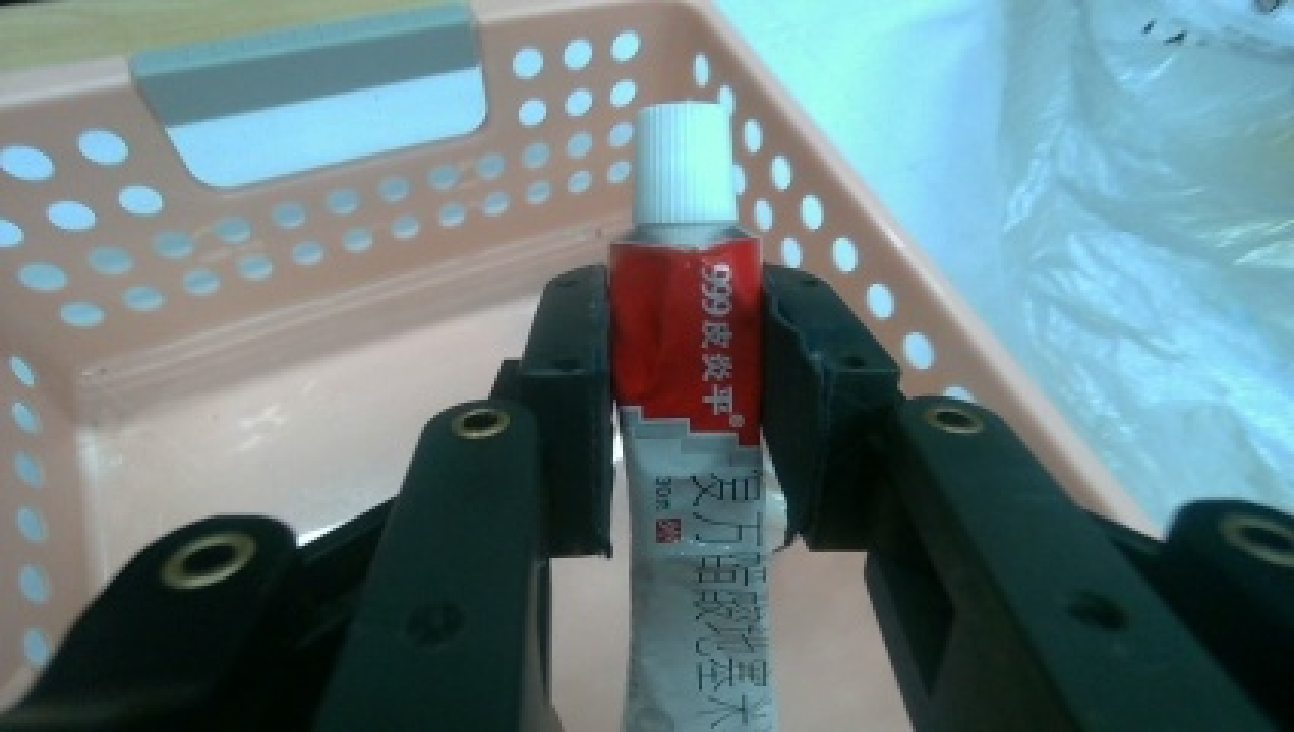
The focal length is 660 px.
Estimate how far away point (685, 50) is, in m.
0.19
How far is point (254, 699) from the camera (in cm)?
5.4
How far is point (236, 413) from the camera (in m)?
0.19
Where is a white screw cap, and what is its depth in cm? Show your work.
Pixel: (685, 193)
Opposite edges: (685, 102), (685, 221)
Size in the image = 221 - 102 = 119 px
Real size ≈ 1.9 cm
Distance = focal length × real size / size in the image = 660 × 1.9 / 119 = 10.5 cm
